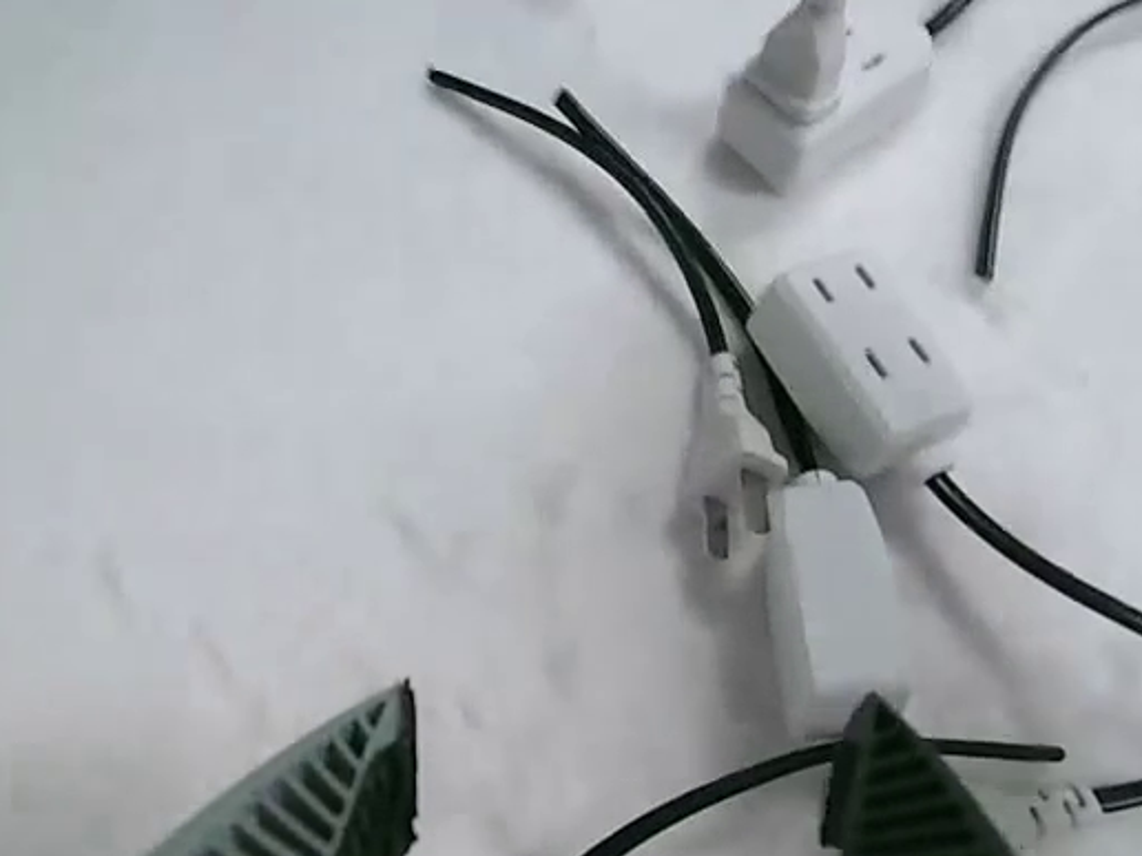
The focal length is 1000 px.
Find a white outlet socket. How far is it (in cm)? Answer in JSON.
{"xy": [859, 366], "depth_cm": 20.2}
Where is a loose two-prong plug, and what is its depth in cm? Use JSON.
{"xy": [731, 456], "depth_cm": 21.0}
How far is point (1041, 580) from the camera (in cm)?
19.7
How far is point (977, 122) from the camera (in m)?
0.23
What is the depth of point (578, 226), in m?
0.23
